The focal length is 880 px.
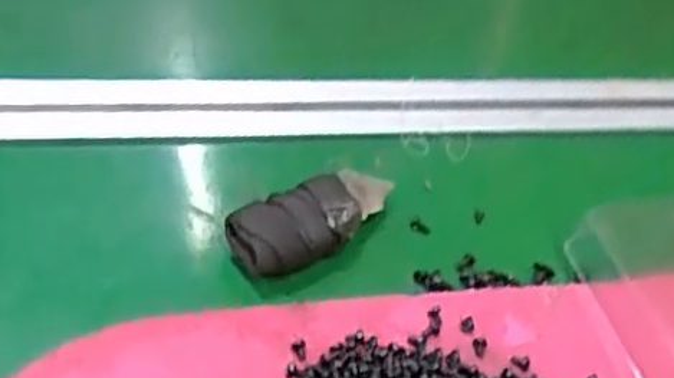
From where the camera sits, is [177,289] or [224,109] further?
[224,109]

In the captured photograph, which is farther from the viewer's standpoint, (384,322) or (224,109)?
(224,109)

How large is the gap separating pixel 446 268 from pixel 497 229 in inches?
1.27

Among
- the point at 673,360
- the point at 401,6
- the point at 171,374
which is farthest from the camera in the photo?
the point at 401,6

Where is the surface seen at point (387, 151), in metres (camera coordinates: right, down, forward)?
(0.022, -0.016, 0.383)

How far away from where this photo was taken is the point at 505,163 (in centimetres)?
38.2

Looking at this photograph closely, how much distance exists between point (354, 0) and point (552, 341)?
3.161 feet

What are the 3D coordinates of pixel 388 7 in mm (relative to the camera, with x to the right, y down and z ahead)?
(73, -256, 1265)

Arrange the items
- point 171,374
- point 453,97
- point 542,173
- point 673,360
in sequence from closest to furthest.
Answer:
point 171,374
point 673,360
point 542,173
point 453,97

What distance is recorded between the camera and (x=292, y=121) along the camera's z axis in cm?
40.8

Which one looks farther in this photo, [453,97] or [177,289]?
[453,97]

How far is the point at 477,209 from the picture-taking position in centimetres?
36.4

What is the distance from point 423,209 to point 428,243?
0.64 inches

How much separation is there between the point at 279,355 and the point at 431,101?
0.177 meters

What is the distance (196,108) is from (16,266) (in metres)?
0.117

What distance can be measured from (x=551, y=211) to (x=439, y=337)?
90 mm

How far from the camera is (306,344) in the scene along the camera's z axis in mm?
292

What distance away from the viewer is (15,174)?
0.336m

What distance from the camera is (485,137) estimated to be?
15.75 inches

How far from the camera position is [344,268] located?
1.085 feet

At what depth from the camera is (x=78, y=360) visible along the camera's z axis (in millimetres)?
277

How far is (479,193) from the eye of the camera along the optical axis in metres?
0.370

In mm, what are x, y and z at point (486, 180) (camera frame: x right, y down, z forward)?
(63, -4, 375)
